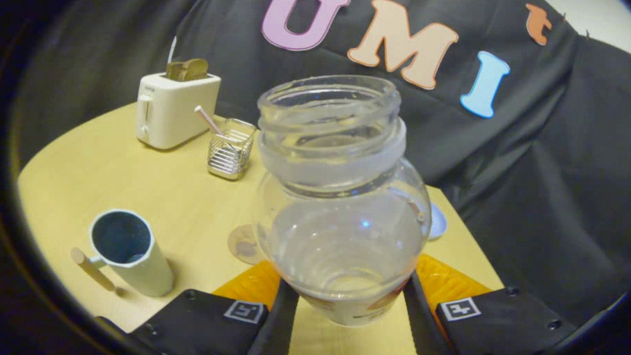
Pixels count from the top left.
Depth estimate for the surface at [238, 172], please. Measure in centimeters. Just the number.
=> 43.3
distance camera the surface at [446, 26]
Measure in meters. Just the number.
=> 0.549
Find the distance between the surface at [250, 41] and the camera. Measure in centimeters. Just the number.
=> 71.6
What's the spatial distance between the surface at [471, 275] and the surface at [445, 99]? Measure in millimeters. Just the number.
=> 694
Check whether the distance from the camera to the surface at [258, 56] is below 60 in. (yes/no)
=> yes
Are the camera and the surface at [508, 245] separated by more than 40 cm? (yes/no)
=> yes
